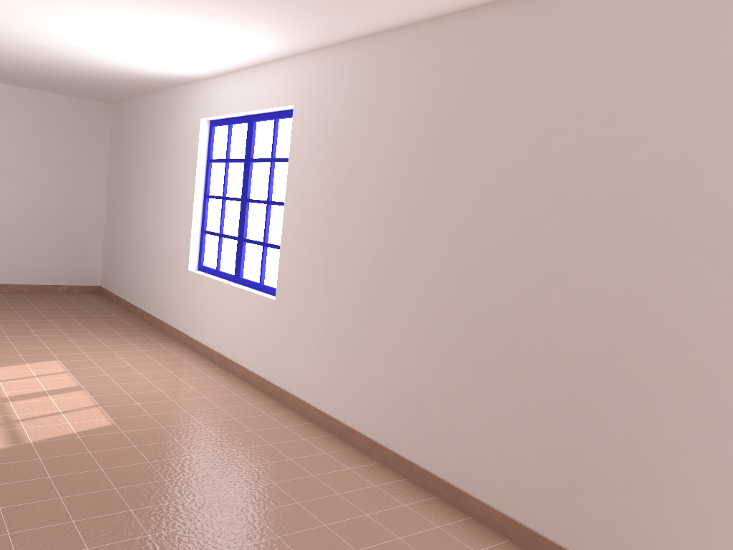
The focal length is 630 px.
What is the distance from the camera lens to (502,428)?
2.98m

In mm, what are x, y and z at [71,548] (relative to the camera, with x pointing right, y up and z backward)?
(-1144, -1061, -2459)

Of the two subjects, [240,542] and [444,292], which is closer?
[240,542]

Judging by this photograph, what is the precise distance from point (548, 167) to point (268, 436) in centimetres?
230

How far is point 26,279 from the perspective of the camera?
7.96 m

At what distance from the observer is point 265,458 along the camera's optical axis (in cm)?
354

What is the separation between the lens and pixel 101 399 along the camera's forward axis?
424 centimetres

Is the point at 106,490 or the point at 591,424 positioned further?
the point at 106,490

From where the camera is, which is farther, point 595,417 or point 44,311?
point 44,311

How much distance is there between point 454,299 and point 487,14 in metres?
1.42

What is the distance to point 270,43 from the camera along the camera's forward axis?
433cm

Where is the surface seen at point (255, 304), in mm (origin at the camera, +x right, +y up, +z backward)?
(-873, -233, -4978)

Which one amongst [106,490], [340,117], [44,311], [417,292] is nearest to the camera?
[106,490]

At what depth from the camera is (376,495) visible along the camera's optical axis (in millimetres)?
3229

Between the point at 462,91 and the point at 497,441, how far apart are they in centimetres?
175

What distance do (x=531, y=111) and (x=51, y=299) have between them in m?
6.67

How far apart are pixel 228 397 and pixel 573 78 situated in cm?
316

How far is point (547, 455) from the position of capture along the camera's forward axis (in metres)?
2.77

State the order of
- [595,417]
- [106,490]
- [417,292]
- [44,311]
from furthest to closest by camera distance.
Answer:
[44,311], [417,292], [106,490], [595,417]

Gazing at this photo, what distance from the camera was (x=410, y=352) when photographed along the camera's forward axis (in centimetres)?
351

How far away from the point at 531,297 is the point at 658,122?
897 mm

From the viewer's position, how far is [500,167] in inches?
120

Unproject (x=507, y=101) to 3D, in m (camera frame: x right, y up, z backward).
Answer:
(0.67, 0.82, -3.02)
